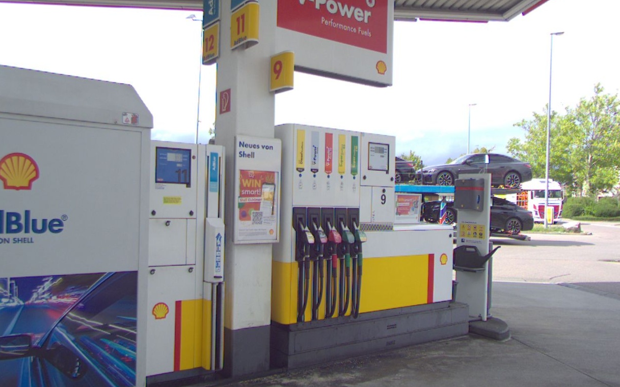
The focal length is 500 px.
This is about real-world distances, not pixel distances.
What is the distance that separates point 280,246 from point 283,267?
0.18 meters

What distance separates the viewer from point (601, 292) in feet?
32.2

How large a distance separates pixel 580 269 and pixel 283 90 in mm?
11024

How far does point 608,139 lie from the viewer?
59.5 metres

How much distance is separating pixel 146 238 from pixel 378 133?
2.56 meters

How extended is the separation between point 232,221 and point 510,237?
21539 mm

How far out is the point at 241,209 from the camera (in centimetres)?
417

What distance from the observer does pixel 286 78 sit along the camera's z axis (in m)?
4.16

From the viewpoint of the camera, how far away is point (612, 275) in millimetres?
11955

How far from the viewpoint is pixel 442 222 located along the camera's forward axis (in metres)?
5.83

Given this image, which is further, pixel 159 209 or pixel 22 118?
pixel 159 209

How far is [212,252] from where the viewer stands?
3878mm

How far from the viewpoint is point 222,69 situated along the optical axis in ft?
14.0

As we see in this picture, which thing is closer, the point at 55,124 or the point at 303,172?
the point at 55,124

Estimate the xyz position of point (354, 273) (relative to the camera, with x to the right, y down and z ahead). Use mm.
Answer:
(413, 735, 4816)

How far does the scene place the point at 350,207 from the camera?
4.81m

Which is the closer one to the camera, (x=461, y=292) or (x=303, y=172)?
(x=303, y=172)

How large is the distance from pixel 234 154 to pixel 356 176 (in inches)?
54.2

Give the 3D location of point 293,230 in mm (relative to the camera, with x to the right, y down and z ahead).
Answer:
(-153, 313, 4473)

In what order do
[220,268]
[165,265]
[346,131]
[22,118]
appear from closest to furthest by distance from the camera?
[22,118] → [165,265] → [220,268] → [346,131]

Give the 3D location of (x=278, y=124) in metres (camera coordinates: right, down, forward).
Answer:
(-0.29, -0.60, 4.51)

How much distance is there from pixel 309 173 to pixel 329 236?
58cm

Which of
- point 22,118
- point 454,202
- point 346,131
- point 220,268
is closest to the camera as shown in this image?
point 22,118
